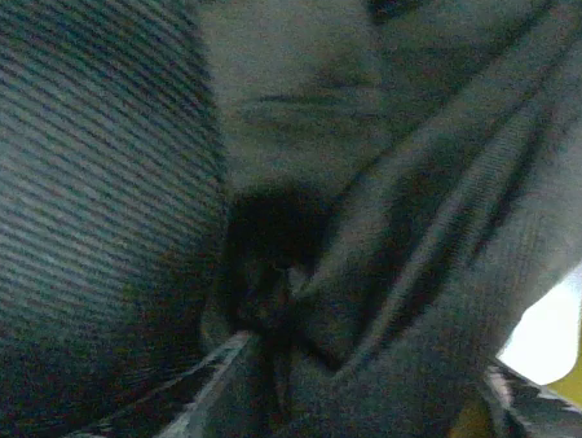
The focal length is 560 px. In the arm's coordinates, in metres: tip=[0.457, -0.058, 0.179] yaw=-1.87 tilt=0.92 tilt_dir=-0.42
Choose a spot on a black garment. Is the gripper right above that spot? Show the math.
Black garment: pixel (21, 224)
Going straight down, the gripper lands at: (351, 329)
Error right in the image: about -0.061 m
Error up in the image: about 0.024 m
Image right, in the arm's axes = (cos(yaw), sin(yaw)) = (cos(-1.87), sin(-1.87)) = (-0.295, -0.956)
Image up, in the arm's axes = (-sin(yaw), cos(yaw)) = (0.956, -0.295)
Move = error right * image right + error up * image up = -0.061 * (-0.295, -0.956) + 0.024 * (0.956, -0.295) = (0.041, 0.051) m
Goal = tip + move = (0.457, -0.058) + (0.041, 0.051) = (0.498, -0.007) m
Distance to move = sqrt(0.041^2 + 0.051^2) = 0.065 m
Lined up (within 0.02 m)? 0.065 >= 0.02, so no
